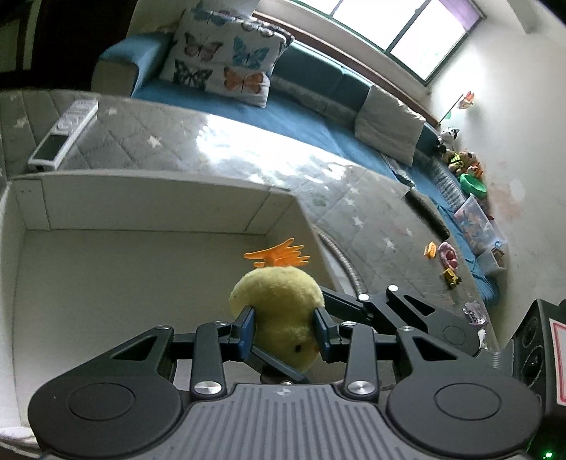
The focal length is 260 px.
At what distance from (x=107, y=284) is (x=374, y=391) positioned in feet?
0.693

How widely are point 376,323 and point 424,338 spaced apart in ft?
0.284

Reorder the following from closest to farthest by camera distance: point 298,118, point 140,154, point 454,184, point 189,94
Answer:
point 140,154 → point 189,94 → point 298,118 → point 454,184

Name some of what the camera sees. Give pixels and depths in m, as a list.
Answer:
- open white cardboard box (149, 212): 0.211 m

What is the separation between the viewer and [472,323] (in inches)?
15.79

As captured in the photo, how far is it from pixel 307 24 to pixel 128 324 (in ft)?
7.833

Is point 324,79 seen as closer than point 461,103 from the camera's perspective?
Yes

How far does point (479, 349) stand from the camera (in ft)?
0.420

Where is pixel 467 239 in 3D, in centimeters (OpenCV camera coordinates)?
(133.8, -7.6, 161.9)

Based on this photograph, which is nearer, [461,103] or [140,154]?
[140,154]

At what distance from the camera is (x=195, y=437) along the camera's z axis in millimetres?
43

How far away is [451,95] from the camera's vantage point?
1.949 metres

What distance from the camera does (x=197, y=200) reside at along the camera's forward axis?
22.2cm

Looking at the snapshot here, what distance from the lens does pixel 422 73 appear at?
6.903 ft

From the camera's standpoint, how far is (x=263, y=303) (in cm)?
13.7

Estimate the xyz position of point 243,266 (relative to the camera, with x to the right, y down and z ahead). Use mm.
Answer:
(-43, 16, 263)

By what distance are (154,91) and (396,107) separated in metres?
1.604

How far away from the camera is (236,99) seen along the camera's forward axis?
118.7 centimetres
